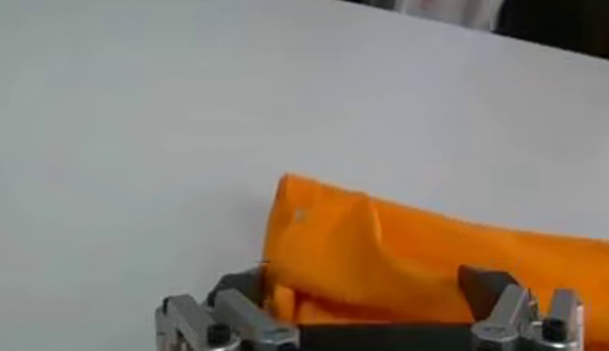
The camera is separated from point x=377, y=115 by 400 mm.
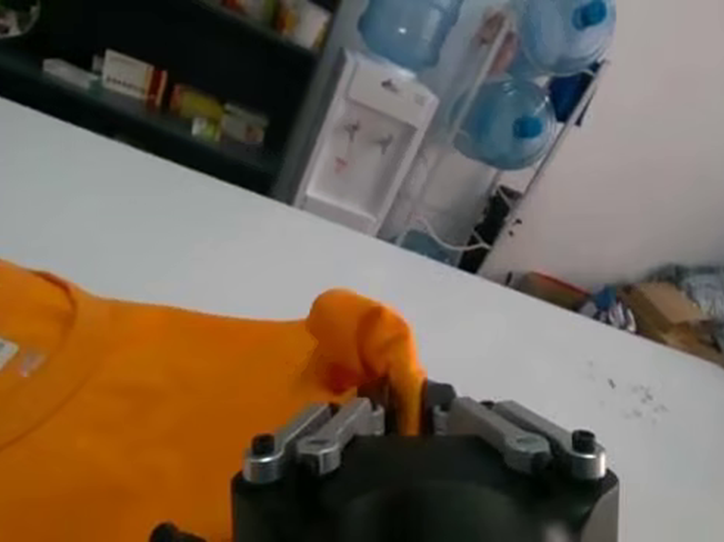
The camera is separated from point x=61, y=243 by 357 mm.
